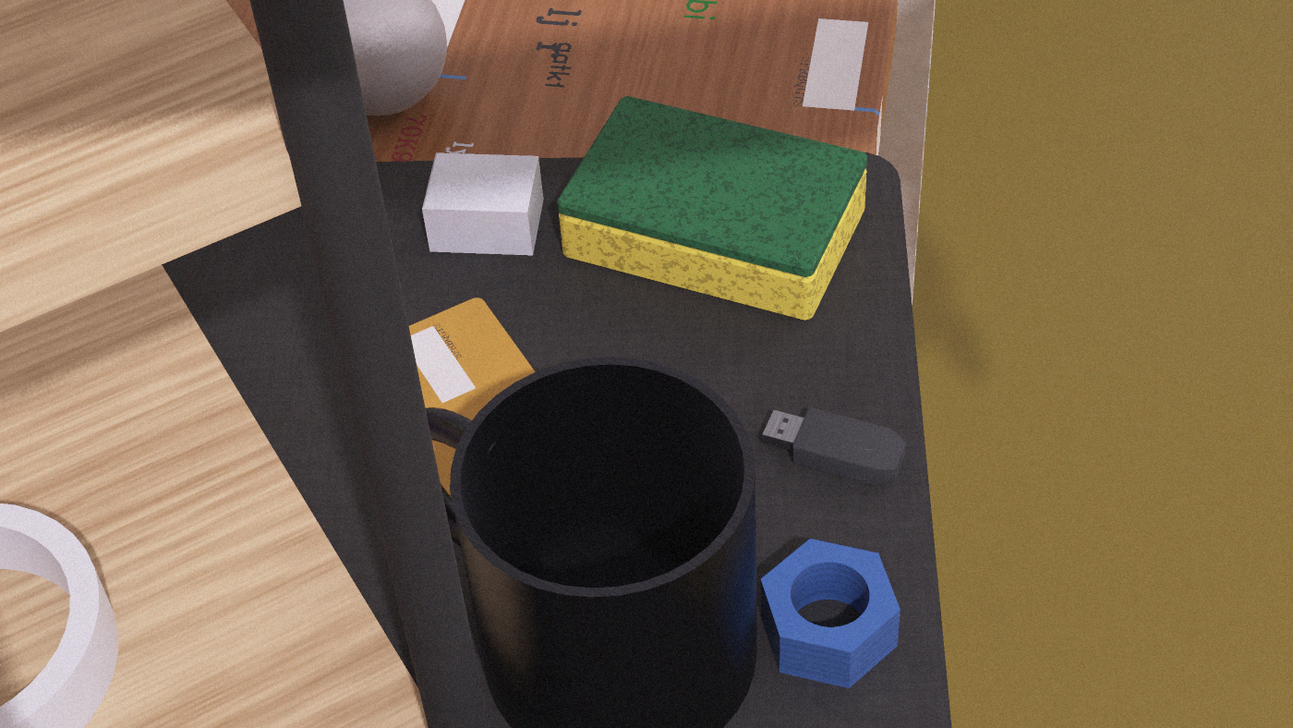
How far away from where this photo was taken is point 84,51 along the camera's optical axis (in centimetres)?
42.4

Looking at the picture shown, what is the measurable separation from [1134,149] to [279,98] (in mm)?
1566

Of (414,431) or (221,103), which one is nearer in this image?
(221,103)

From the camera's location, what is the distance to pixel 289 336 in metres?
0.73

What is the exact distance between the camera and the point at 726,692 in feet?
1.97

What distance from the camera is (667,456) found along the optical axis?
61.7 centimetres

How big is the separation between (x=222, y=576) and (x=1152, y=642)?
1.01m

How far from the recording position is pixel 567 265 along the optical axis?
29.40 inches

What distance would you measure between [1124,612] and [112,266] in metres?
1.23

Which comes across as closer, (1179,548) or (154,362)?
(154,362)

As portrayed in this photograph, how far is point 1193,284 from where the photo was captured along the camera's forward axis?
173.7 centimetres

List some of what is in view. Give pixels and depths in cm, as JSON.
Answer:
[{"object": "sponge", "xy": [714, 206], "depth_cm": 72.2}, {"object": "mug", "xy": [606, 517], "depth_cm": 64.6}]

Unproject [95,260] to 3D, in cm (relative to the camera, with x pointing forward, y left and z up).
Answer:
(39.1, 10.8, 2.0)

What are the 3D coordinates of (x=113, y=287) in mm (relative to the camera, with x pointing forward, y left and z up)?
(730, 196, 28)

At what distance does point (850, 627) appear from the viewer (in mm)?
609

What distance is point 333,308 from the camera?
429 millimetres

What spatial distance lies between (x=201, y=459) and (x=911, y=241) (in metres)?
0.63
